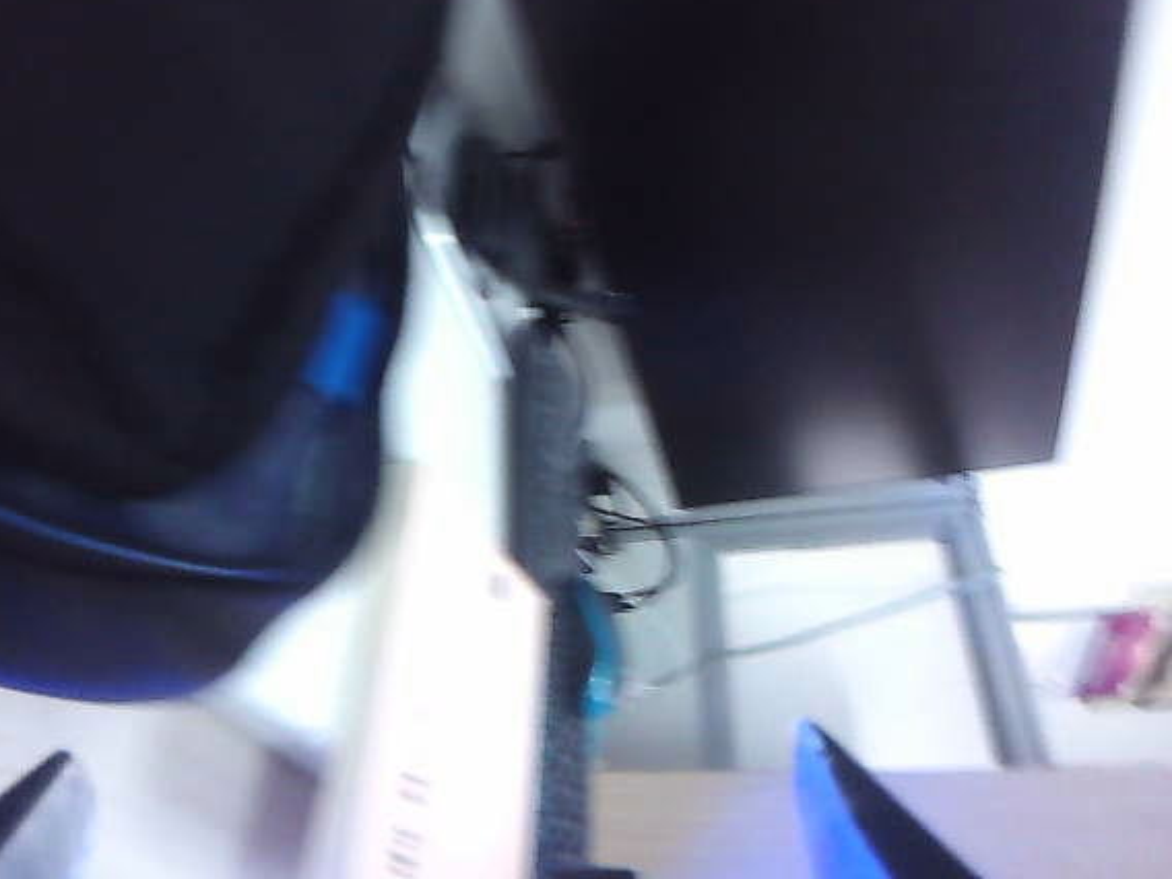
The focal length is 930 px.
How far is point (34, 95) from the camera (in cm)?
19.0
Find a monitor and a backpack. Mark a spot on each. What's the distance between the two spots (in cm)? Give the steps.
Monitor: pixel (822, 178), depth: about 58.4 cm
Backpack: pixel (120, 240), depth: about 20.4 cm
Offset in the image plane: about 28.8 cm
Depth offset = 58.4 - 20.4 = 38.0 cm
Total distance = sqrt(offset in the image plane^2 + depth offset^2) = sqrt(28.8^2 + 38.0^2) = 47.7 cm
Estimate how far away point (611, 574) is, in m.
0.99
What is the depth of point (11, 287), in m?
0.17
